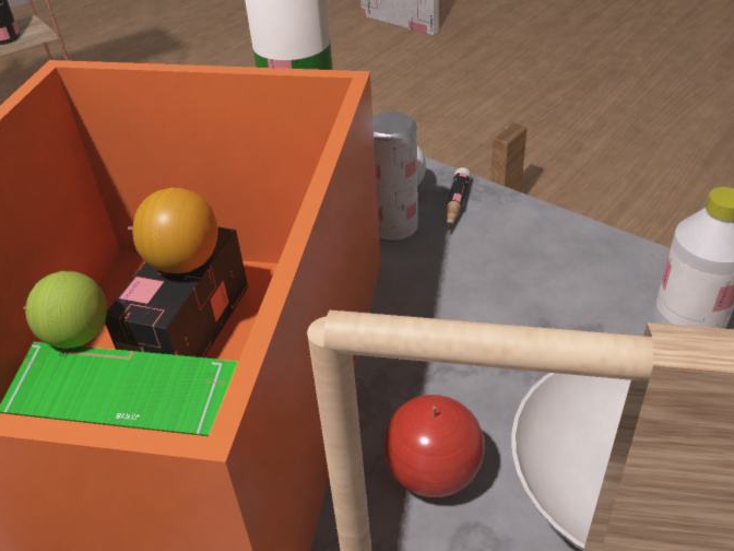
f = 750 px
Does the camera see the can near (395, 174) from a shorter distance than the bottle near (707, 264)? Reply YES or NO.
NO
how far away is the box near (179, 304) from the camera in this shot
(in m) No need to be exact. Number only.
0.65
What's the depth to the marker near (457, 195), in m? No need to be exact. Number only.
0.85
